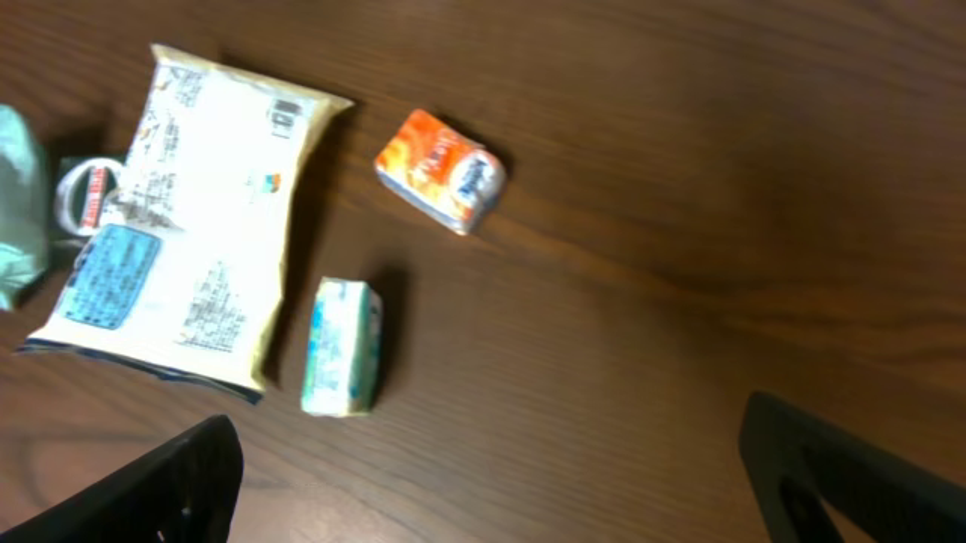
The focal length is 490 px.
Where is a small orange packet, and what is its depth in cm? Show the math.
Location: (438, 168)
Endpoints: (393, 138), (492, 205)
Apparent size = √((492 − 393)² + (205 − 138)²) = 120 px
Physical size ≈ 7.6 cm
Distance from the camera = focal length × physical size / apparent size = 490 × 7.6 / 120 = 31.0 cm
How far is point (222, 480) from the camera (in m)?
0.086
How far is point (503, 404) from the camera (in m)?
0.299
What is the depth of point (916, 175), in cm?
31.1
